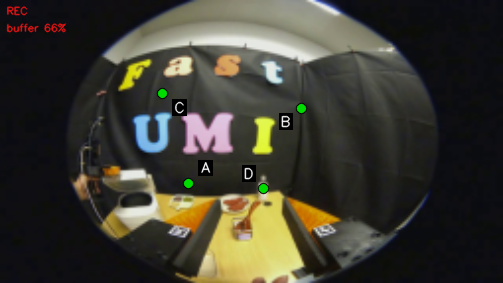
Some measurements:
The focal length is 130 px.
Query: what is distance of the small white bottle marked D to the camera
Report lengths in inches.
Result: About 27.4 inches.
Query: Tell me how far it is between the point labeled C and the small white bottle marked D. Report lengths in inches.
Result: 40.3 inches
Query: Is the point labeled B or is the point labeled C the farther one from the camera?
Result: The point labeled B, I'd say.
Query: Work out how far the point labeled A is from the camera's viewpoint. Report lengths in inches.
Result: It's roughly 31.9 inches from the lens.
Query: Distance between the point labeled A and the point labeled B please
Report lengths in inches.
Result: Approximately 47.0 inches.
